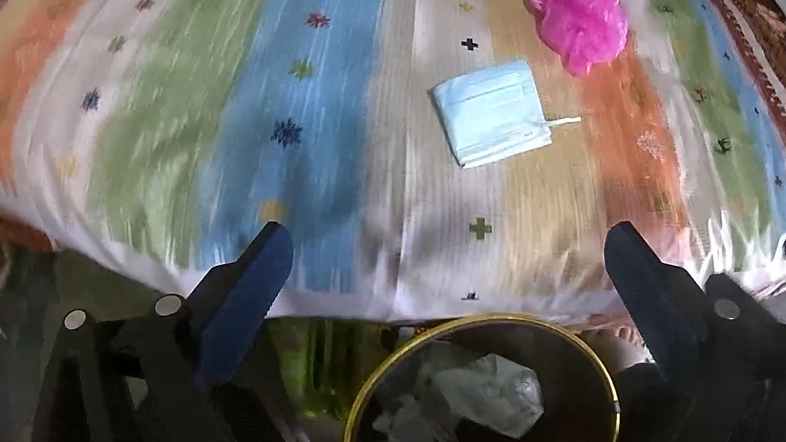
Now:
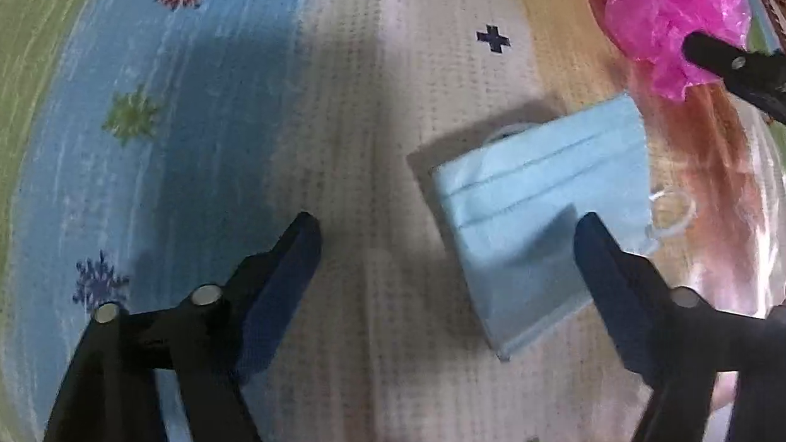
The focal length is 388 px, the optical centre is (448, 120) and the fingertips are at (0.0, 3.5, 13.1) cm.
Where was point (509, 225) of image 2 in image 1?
[464, 108]
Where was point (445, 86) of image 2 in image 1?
[443, 64]
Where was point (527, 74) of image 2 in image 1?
[487, 60]
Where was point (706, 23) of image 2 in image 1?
[598, 28]
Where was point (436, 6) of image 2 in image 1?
[441, 29]
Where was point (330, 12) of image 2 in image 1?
[390, 31]
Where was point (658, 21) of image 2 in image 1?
[569, 29]
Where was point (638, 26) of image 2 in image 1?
[558, 33]
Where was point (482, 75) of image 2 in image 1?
[463, 61]
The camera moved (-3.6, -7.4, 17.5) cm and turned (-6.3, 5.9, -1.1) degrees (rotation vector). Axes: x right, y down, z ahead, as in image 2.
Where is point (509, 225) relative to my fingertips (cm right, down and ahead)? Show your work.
In image 1: (464, 108)
Lens distortion: small
Without the rotation = (464, 108) rotated by (6.3, -5.9, 1.1) degrees = (425, 65)
Shift in y = 65 - 225 = -160 px
Pixels from centre = 65 - 120 = -55 px
Depth = (focal length * move down - pixels from centre * move ahead) / shift = (388 * (-7.4) - (-55) * 17.5) / (-160) = (-2871.2 - (-962.5)) / (-160) = -1908.7 / (-160) = 11.9 cm
Right of the camera = (x - centre x) * depth / focal length = (509 - 448) * 11.9 / 388 = 1.9 cm
Down from the camera = (y - centre y) * depth / focal length = (225 - 120) * 11.9 / 388 = 3.2 cm
Offset = (right, down, depth) - fingertips = (1.9, 3.2, 11.9) - (0.0, 3.5, 13.1) = (1.9, -0.3, -1.2) cm
Is that point where the fingertips would close? yes
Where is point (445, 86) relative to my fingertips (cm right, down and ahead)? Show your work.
In image 1: (443, 64)
Lens distortion: small
Without the rotation = (443, 64) rotated by (6.3, -5.9, 1.1) degrees = (404, 19)
Shift in y = 19 - 86 = -67 px
Pixels from centre = 19 - 120 = -101 px
Depth = (focal length * move down - pixels from centre * move ahead) / shift = (388 * (-7.4) - (-101) * 17.5) / (-67) = (-2871.2 - (-1767.5)) / (-67) = -1103.7 / (-67) = 16.5 cm
Right of the camera = (x - centre x) * depth / focal length = (445 - 448) * 16.5 / 388 = -0.1 cm
Down from the camera = (y - centre y) * depth / focal length = (86 - 120) * 16.5 / 388 = -1.4 cm
Offset = (right, down, depth) - fingertips = (-0.1, -1.4, 16.5) - (0.0, 3.5, 13.1) = (-0.1, -4.9, 3.4) cm
Is that point where the fingertips would close? no
